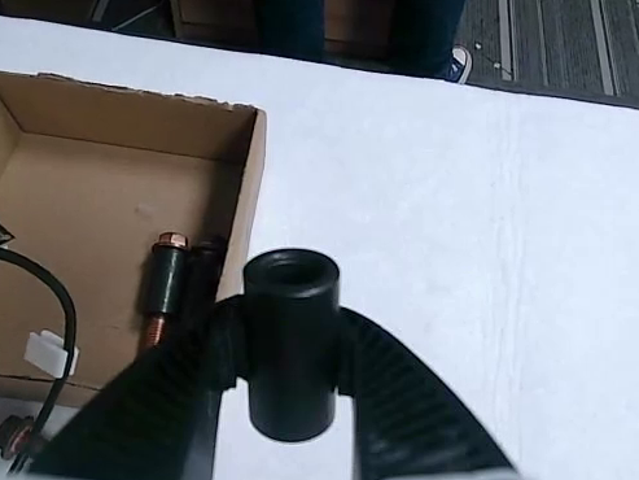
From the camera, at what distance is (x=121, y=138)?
1.114 feet

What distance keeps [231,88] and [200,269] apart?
0.135 metres

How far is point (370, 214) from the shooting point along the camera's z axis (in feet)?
1.099

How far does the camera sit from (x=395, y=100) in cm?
37.6

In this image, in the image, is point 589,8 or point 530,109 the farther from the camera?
point 589,8

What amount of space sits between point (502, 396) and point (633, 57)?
4.195ft

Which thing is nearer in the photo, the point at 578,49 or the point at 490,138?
the point at 490,138

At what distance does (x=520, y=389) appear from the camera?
0.295 metres

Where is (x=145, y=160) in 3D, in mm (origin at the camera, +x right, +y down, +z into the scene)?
(-102, -47, 342)

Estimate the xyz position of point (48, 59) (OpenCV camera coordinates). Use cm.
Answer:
(-17.3, -11.6, 37.2)

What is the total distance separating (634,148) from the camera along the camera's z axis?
37.1cm

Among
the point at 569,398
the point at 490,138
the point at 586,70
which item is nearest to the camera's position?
the point at 569,398

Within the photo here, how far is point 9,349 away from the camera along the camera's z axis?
286 millimetres

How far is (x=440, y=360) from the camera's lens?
11.72 inches

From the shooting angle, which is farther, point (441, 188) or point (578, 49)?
point (578, 49)

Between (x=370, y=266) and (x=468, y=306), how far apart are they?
56 millimetres

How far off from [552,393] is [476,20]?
1.207m

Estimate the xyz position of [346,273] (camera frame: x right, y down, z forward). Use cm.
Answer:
(1.5, 1.8, 31.6)

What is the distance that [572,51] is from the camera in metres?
1.307

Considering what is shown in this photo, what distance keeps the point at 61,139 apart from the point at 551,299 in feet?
0.965

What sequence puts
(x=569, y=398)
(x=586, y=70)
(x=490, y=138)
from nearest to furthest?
(x=569, y=398)
(x=490, y=138)
(x=586, y=70)

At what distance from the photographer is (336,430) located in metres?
0.278

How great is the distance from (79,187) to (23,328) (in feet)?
0.280
